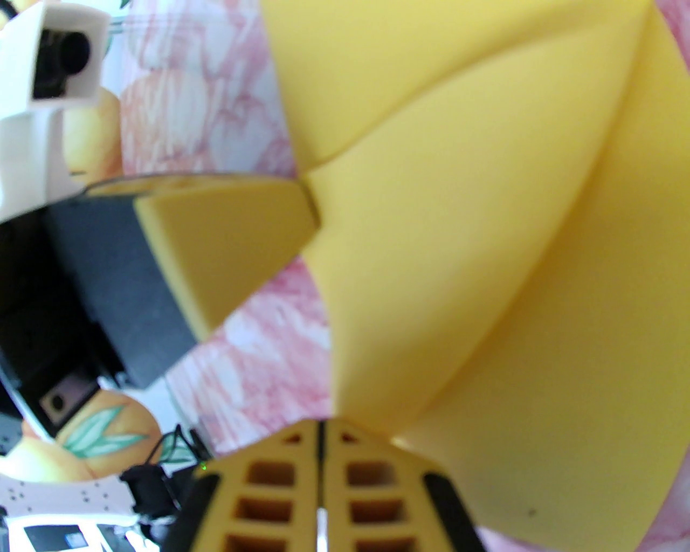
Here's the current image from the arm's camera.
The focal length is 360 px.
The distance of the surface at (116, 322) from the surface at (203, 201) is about 1.7 inches.
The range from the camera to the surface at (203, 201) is 2.8 inches.
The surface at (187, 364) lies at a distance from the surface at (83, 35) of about 12.9 inches.
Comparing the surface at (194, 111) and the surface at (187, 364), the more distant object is the surface at (187, 364).
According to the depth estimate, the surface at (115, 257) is 2.9 inches from the camera.
